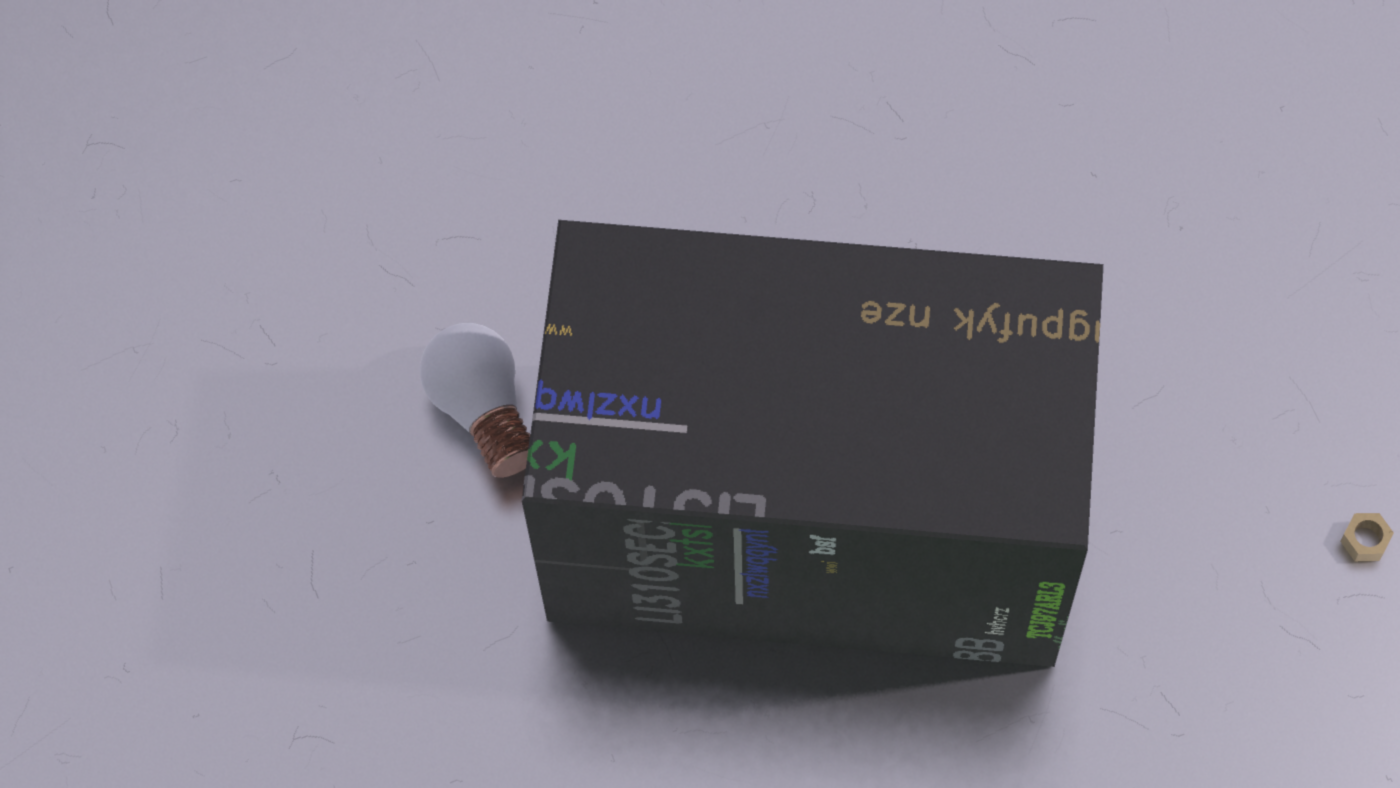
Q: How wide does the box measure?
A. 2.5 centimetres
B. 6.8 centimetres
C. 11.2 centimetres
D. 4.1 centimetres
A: C. 11.2 centimetres
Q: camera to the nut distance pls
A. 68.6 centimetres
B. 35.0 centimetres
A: A. 68.6 centimetres
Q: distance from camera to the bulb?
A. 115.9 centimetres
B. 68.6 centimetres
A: B. 68.6 centimetres
